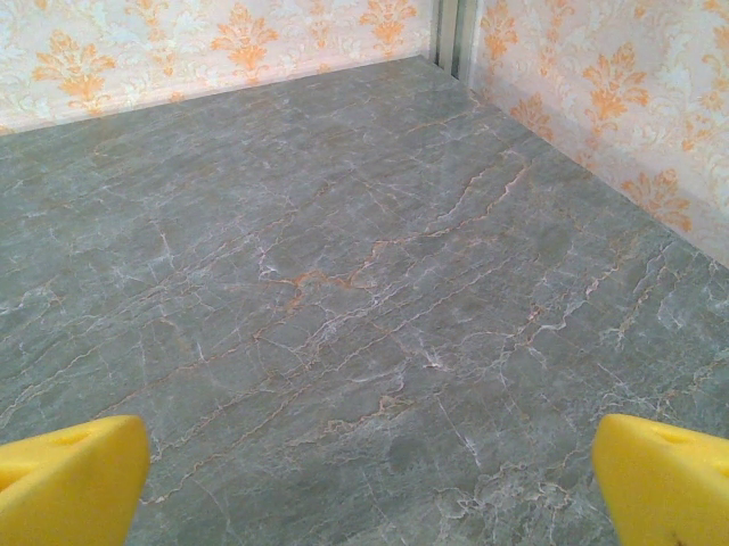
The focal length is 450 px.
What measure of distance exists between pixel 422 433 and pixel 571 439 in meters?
0.057

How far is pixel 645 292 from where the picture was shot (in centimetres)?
22.2

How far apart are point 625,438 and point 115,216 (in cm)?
29.2

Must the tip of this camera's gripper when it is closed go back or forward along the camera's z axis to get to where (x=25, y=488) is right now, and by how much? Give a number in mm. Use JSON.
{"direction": "back", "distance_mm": 30}

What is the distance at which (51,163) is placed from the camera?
12.90 inches

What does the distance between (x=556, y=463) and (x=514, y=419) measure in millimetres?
21

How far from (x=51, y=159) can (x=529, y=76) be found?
399mm

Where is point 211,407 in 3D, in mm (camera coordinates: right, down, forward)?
(-65, 58, 184)

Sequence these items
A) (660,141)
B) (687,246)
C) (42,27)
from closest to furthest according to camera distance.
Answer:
(687,246) < (660,141) < (42,27)

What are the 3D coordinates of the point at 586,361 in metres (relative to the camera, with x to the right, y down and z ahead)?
(0.096, 0.040, 0.195)

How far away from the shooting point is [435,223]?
26.5 cm

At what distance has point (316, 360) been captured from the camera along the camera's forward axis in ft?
0.653

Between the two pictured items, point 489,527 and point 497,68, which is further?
point 497,68

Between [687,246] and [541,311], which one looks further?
[687,246]

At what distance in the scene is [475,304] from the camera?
0.220 m

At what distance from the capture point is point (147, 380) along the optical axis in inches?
7.63

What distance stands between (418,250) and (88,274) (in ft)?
0.596

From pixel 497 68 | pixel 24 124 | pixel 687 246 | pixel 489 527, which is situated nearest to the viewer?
pixel 489 527

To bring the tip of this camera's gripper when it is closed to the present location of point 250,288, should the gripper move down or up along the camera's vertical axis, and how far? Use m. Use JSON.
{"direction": "up", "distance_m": 0.025}

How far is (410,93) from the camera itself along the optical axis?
394 mm

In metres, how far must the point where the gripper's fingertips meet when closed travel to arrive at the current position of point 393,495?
0.079

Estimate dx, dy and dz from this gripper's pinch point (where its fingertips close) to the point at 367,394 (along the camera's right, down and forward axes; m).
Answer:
(-0.001, 0.017, 0.093)

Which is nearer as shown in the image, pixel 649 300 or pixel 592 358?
pixel 592 358

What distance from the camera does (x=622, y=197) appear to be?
0.278m

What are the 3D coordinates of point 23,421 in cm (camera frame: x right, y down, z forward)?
(-14.2, 6.3, 18.2)

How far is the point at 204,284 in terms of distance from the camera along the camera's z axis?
23.4 cm

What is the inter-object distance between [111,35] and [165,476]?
36.0 cm
